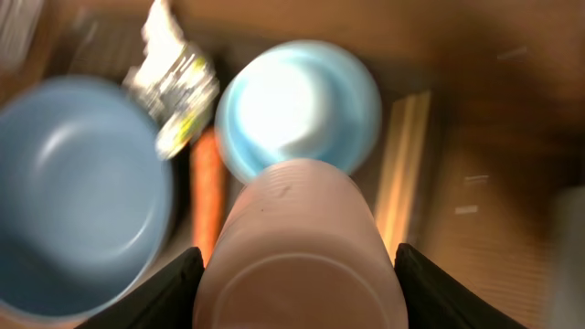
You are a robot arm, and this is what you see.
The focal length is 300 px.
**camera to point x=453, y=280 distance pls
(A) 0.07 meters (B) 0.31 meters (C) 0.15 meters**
A

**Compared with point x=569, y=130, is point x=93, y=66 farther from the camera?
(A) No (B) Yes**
B

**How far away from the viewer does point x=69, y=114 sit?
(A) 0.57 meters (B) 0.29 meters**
B

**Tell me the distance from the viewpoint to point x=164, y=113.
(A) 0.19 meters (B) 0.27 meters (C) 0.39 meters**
B

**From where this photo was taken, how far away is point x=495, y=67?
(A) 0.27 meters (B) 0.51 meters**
A

